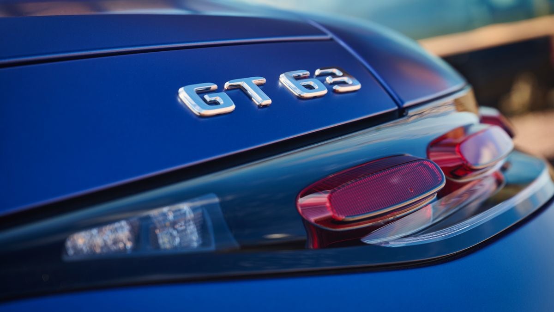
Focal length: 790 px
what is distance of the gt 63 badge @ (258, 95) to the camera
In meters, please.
0.604 m
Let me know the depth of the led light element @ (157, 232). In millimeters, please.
520 mm
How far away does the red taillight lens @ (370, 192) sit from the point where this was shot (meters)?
0.591 m
